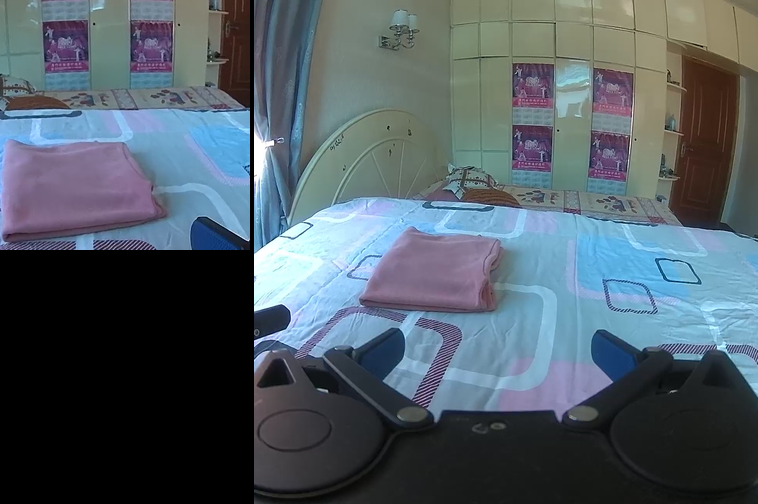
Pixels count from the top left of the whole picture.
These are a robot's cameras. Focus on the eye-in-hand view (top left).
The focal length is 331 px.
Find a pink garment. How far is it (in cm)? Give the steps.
Position in the image: (75, 187)
Endpoints: (0, 190), (153, 188)
Apparent span = √((153 - 0)² + (190 - 188)²) = 153 px
True span ≈ 24.3 cm
Distance from the camera = focal length · true span / apparent span = 331 · 24.3 / 153 = 52.6 cm
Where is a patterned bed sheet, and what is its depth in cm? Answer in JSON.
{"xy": [238, 161], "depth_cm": 66.3}
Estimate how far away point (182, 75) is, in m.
2.92
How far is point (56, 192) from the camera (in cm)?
50.8
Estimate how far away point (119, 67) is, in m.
2.85
